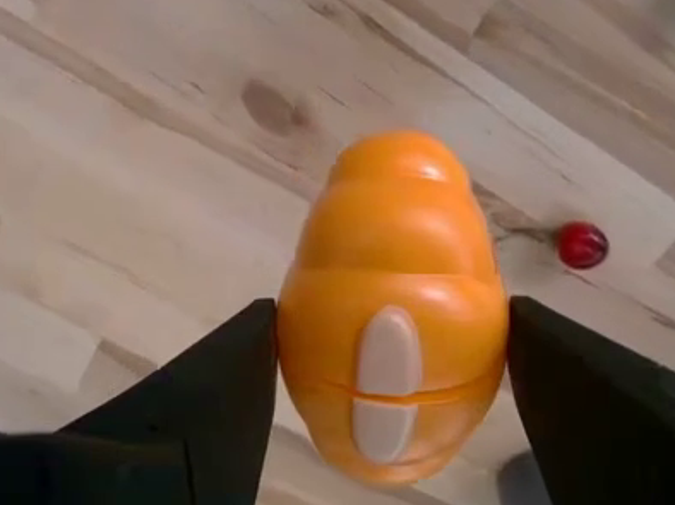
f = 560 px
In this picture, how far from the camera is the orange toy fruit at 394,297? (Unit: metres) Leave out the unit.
0.088
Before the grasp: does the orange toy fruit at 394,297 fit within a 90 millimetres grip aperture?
Yes
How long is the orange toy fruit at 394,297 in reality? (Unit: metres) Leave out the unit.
0.062
